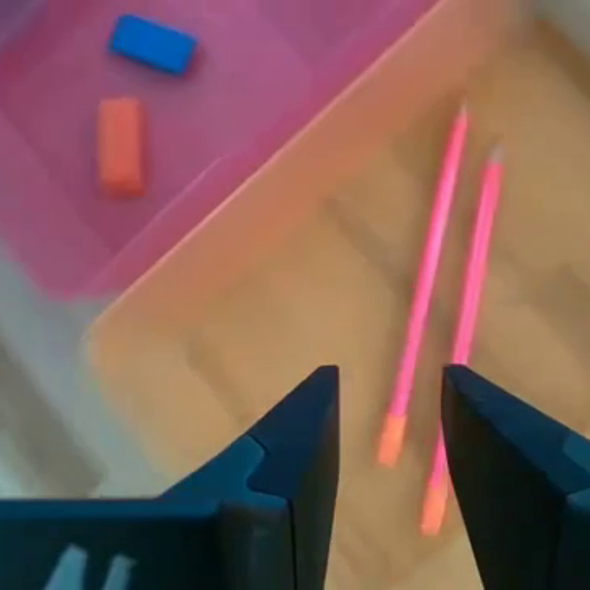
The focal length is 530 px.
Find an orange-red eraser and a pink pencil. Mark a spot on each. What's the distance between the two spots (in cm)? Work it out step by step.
Orange-red eraser: pixel (123, 125), depth ≈ 28.3 cm
Pink pencil: pixel (392, 436), depth ≈ 25.6 cm
Gap in the image plane ≈ 21.3 cm
Depth gap = 28.3 - 25.6 = 2.7 cm
Distance = √(gap in the image plane² + depth gap²) = √(21.3² + 2.7²) = 21.5 cm
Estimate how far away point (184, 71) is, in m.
0.286
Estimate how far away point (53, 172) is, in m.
0.295
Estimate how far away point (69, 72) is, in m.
0.297
